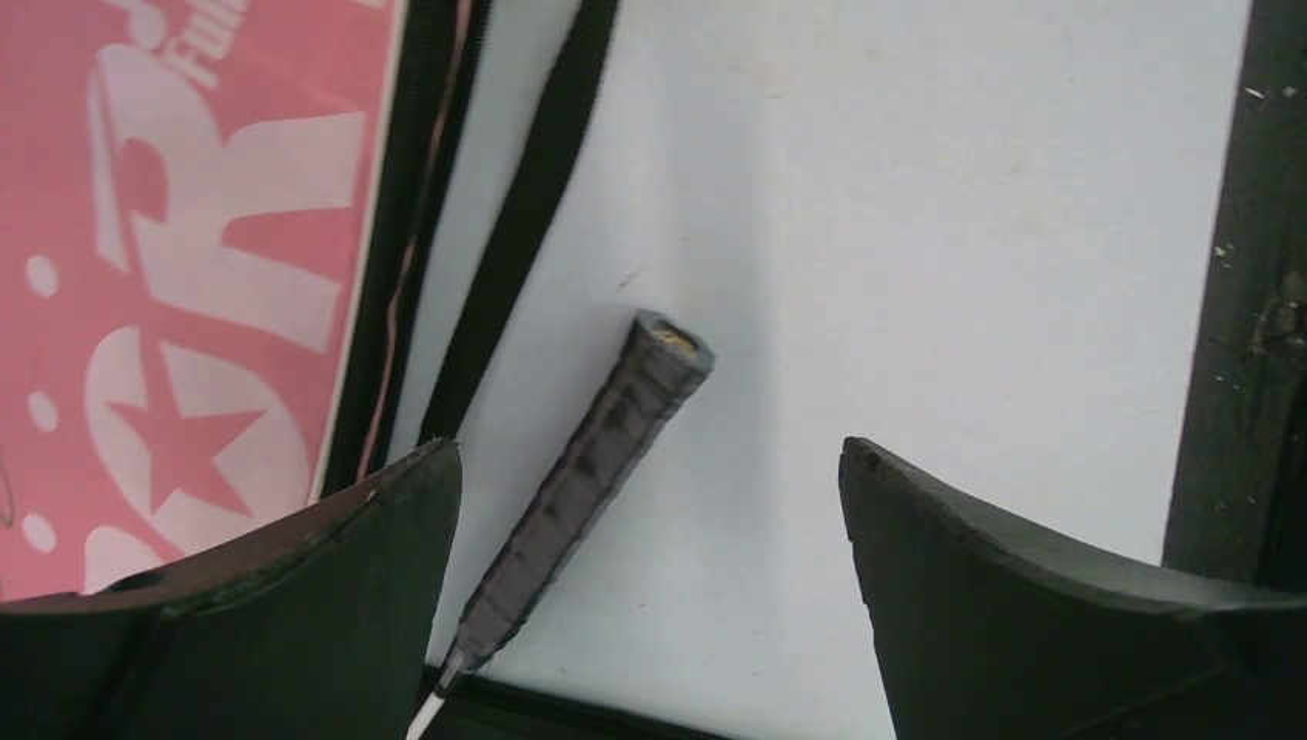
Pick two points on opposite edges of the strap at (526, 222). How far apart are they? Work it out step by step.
Physical span ≈ 1.8 cm
Endpoints: (500, 213), (546, 230)
Span in pixels = √((546 − 500)² + (230 − 213)²) = 49 px
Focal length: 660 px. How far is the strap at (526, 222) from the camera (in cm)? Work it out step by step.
Depth = focal length × physical span / span in pixels = 660 × 1.8 / 49 = 24.2 cm
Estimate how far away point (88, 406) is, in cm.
28.2
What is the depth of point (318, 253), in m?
0.23
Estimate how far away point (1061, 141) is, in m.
0.18
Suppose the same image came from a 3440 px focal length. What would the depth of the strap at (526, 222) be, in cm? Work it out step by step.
Depth = focal length × physical span / span in pixels = 3440 × 1.8 / 49 = 126.4 cm
